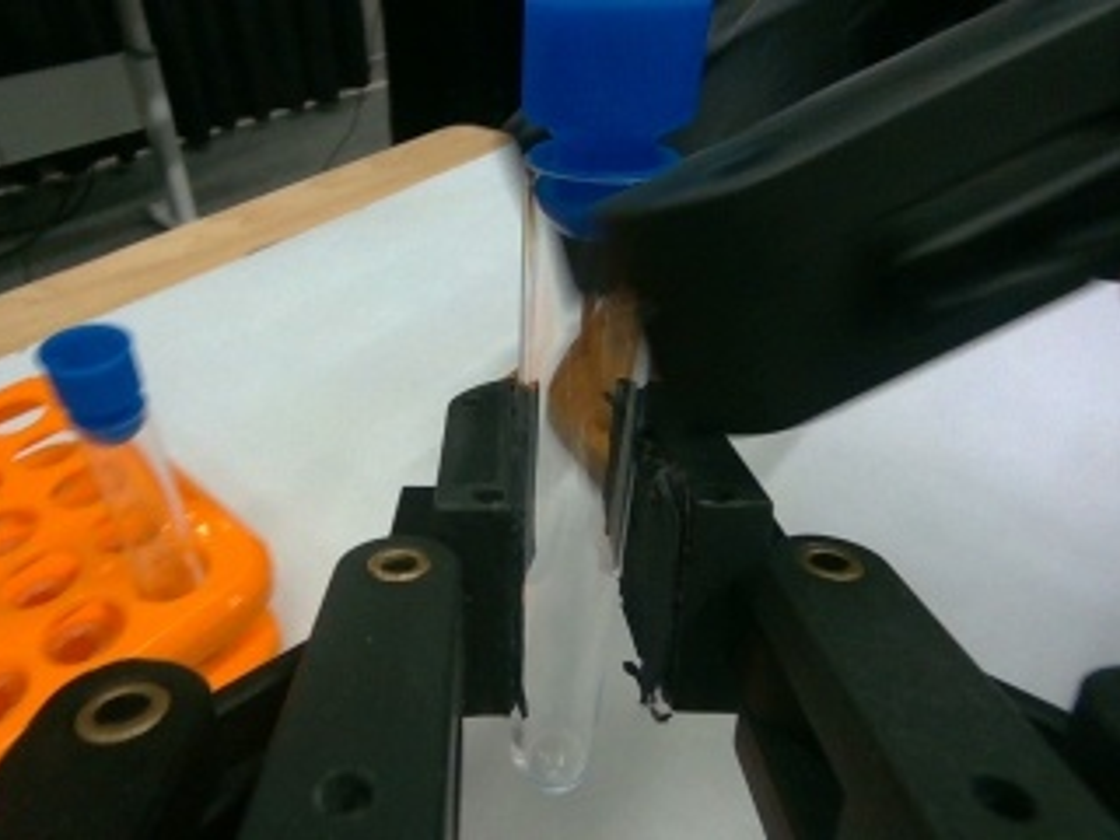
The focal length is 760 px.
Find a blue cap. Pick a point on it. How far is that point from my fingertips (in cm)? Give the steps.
Where the fingertips would meet: at (561, 471), depth ≈ 11.4 cm
Blue cap: at (85, 358), depth ≈ 13.8 cm
Forward = object depth − fingertip depth = 13.8 − 11.4 = 2.4 cm
Right of the fingertips ≈ -8.5 cm
Down from the fingertips ≈ -1.9 cm
Straight-line distance = √(forward² + right² + down²) = √(2.4² + (-8.5)² + (-1.9)²) = 9.0 cm
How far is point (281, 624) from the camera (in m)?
0.231
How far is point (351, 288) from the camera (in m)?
0.384
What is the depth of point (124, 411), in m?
0.145
